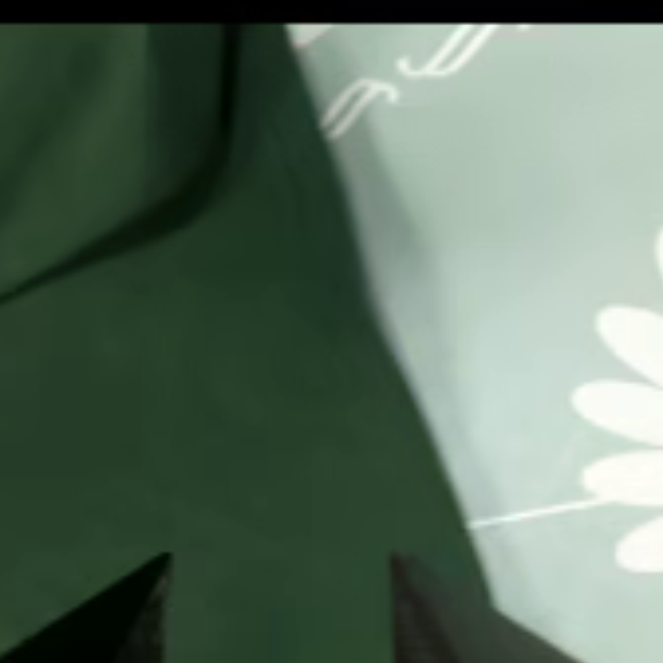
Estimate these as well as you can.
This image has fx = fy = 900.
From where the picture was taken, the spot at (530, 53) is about 219 millimeters away.
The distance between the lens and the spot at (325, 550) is 287 millimeters.
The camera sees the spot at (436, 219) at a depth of 240 millimeters.
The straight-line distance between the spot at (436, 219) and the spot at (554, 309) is 38 millimeters.
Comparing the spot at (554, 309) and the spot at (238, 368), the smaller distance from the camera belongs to the spot at (554, 309).
